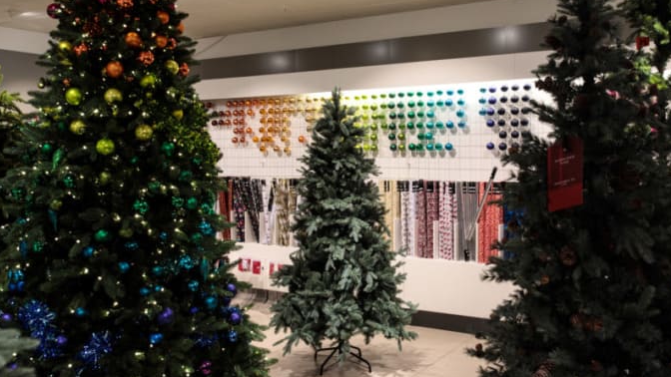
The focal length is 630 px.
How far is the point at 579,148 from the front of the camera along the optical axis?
2.32 metres

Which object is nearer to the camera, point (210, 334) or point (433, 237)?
point (210, 334)

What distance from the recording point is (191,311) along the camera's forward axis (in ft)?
10.6

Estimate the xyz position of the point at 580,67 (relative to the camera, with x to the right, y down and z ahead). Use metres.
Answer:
(0.93, -0.46, 2.39)

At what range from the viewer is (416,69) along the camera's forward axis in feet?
19.6

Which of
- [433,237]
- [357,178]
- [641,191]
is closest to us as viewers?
[641,191]

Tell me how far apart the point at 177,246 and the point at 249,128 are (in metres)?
4.35

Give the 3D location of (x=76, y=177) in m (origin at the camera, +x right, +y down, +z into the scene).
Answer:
(-1.20, -0.05, 2.96)

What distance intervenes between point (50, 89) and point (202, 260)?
3.71ft

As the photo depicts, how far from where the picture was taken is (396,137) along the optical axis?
6326 millimetres

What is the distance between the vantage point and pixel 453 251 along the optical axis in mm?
5921

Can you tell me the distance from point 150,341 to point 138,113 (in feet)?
3.66

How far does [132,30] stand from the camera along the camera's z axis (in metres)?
3.09

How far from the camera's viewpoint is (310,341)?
4635 millimetres

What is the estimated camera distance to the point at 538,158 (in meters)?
2.48

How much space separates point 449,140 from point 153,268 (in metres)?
3.64

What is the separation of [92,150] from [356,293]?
2.41 meters

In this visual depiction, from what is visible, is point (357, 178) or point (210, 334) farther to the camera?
point (357, 178)

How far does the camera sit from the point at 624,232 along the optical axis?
226cm

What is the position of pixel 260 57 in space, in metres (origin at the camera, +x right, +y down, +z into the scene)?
(-0.85, -1.48, 7.16)

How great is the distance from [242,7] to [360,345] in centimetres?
331

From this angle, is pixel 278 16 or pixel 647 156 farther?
pixel 278 16

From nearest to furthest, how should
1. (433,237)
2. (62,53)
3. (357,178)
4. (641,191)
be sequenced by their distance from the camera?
(641,191) → (62,53) → (357,178) → (433,237)
